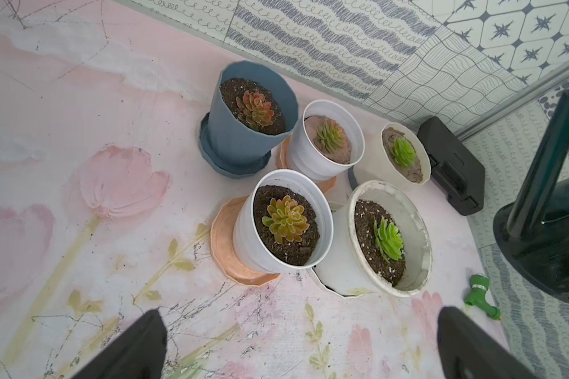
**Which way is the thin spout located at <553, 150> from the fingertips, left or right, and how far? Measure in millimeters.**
right 174

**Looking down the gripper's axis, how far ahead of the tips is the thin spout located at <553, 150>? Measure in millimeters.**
116

